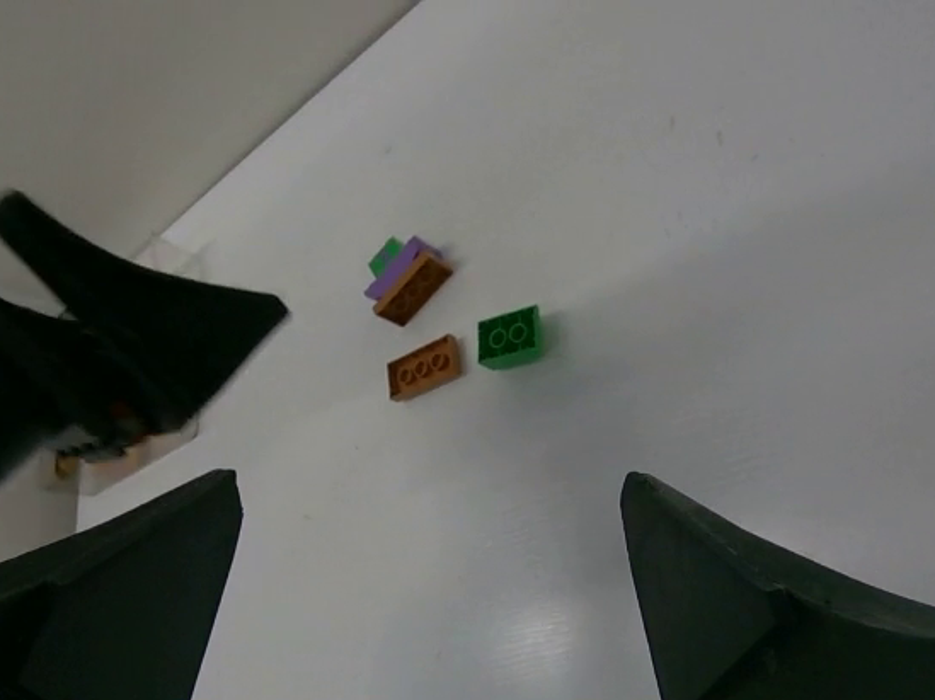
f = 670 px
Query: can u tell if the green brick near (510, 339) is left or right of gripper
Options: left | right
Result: right
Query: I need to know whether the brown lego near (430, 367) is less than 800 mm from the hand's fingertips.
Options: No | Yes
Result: Yes
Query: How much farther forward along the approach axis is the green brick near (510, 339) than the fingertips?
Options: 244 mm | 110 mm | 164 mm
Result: 244 mm
